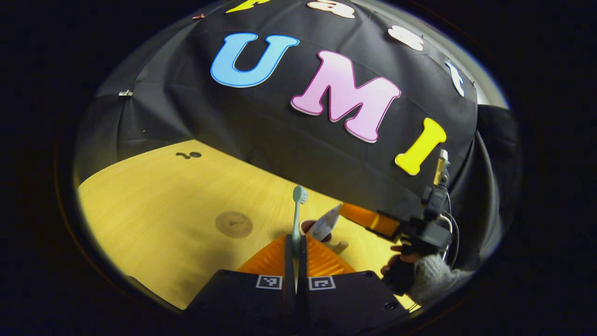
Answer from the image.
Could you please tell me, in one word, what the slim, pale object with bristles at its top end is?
Toothbrush

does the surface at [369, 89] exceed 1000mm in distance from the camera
No.

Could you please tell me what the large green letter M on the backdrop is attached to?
The large letter M is actually pink, and it is on the black cloth.

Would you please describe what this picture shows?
A fisheye view shows a gripper with orange fingers over a light wooden surface, with another handheld device at the right and colourful letters on a black cloth backdrop.

